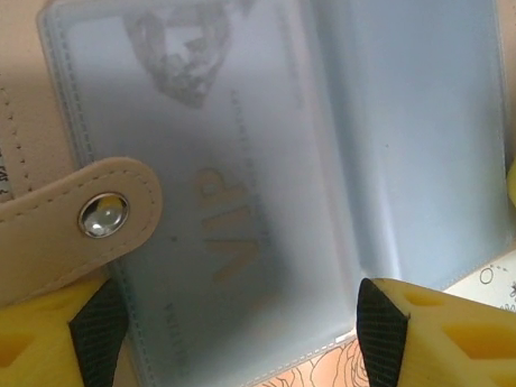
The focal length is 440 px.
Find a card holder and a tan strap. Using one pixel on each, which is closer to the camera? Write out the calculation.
Card holder: pixel (314, 113), depth ≈ 11.1 cm
Tan strap: pixel (14, 250), depth ≈ 8.2 cm
Comparison: 8.2 < 11.1
Closer to the camera: tan strap
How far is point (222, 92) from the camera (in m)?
0.101
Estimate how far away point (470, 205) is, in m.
0.135
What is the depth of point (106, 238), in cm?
8.8
